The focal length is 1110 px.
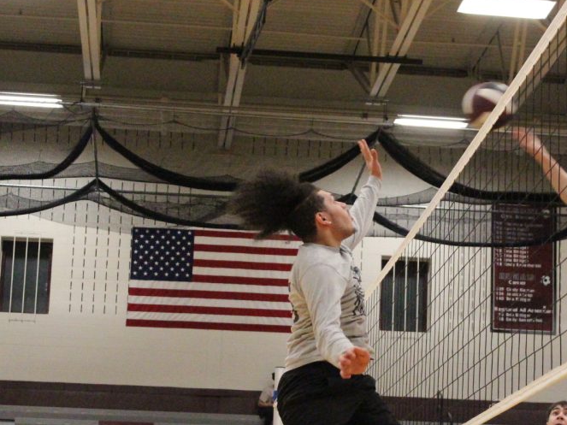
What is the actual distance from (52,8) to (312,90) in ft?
15.7

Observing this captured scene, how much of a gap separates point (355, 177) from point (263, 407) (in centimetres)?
439

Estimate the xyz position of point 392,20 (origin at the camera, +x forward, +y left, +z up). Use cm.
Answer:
(1671, -163, 286)

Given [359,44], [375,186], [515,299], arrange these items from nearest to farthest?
[375,186] < [515,299] < [359,44]

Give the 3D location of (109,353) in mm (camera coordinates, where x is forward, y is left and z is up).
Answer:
(19996, 3109, -2530)

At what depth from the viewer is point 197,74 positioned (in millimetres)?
20453

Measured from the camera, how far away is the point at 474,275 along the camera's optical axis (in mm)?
17635

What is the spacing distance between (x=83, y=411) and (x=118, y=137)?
16.4 feet

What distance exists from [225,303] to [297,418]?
597 inches

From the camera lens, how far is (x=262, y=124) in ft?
66.3

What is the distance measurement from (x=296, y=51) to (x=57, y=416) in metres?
7.38

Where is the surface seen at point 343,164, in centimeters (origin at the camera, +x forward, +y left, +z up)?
(1462, -79, 63)

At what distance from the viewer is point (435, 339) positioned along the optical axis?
18.2 m

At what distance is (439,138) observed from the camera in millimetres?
18287

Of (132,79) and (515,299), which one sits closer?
(515,299)

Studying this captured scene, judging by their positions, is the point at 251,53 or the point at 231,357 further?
the point at 231,357

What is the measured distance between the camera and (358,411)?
489 cm

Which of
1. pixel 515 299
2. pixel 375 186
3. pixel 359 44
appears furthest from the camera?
pixel 359 44

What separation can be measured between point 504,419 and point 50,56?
418 inches

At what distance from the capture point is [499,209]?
13.6 meters

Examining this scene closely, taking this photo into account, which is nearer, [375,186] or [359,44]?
[375,186]

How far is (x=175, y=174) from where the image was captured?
594 inches

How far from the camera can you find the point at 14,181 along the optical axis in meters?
18.2
